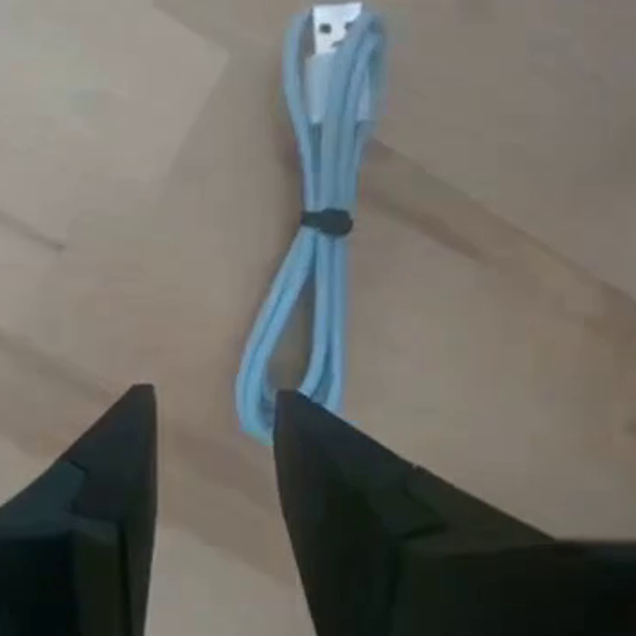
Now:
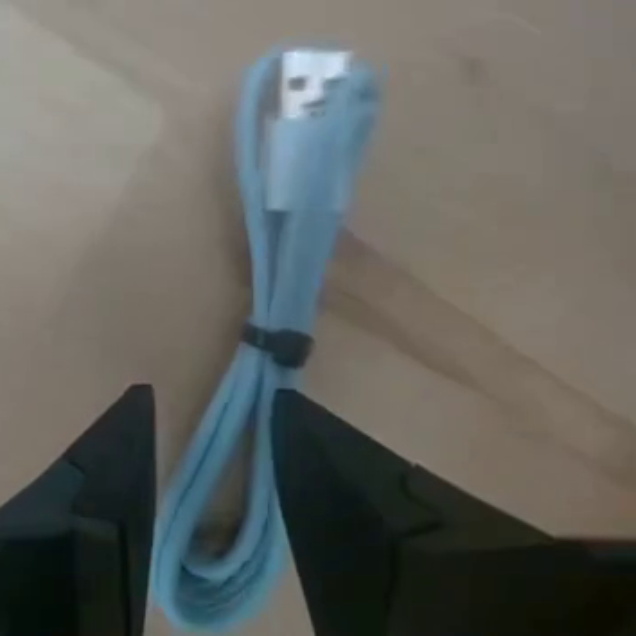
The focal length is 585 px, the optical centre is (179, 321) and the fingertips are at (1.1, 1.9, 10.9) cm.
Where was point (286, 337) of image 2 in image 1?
[330, 214]
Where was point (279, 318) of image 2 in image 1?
[327, 204]
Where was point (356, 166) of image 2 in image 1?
[379, 86]
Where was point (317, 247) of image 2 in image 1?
[348, 148]
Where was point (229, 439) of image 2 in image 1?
[288, 308]
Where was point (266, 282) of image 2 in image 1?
[313, 178]
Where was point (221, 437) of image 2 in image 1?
[282, 307]
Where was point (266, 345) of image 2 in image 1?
[318, 224]
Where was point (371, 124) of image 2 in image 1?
[382, 51]
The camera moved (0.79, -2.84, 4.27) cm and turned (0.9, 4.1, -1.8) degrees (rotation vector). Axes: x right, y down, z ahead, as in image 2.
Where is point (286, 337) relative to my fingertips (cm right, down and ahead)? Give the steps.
Same point in image 1: (330, 214)
Lens distortion: small
Without the rotation = (330, 214) rotated by (-0.9, -4.1, 1.8) degrees = (289, 229)
Parallax in y = 229 - 337 = -108 px
Pixels from centre = 229 - 321 = -92 px
Depth = (focal length × move down - pixels from centre × move ahead) / parallax = (585 × (-2.84) - (-92) × 4.27) / (-108) = (-1661.4 - (-392.84)) / (-108) = -1268.56 / (-108) = 11.7 cm
Right of the camera = (x - centre x) × depth / focal length = (286 - 179) × 11.7 / 585 = 2.1 cm
Down from the camera = (y - centre y) × depth / focal length = (337 - 321) × 11.7 / 585 = 0.3 cm
From the fingertips = (right, down, depth) - fingertips = (2.1, 0.3, 11.7) - (1.1, 1.9, 10.9) = (1.0, -1.6, 0.8) cm
Between the fingers? maybe
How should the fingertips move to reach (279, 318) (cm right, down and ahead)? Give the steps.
Same point in image 1: (327, 204)
Lens distortion: small
Without the rotation = (327, 204) rotated by (-0.9, -4.1, 1.8) degrees = (286, 219)
Parallax in y = 219 - 318 = -99 px
Pixels from centre = 219 - 321 = -102 px
Depth = (focal length × move down - pixels from centre × move ahead) / parallax = (585 × (-2.84) - (-102) × 4.27) / (-99) = (-1661.4 - (-435.54)) / (-99) = -1225.86 / (-99) = 12.4 cm
Right of the camera = (x - centre x) × depth / focal length = (279 - 179) × 12.4 / 585 = 2.1 cm
Down from the camera = (y - centre y) × depth / focal length = (318 - 321) × 12.4 / 585 = -0.1 cm
From the fingertips = (right, down, depth) - fingertips = (2.1, -0.1, 12.4) - (1.1, 1.9, 10.9) = (1.0, -2.0, 1.5) cm
Between the fingers? no
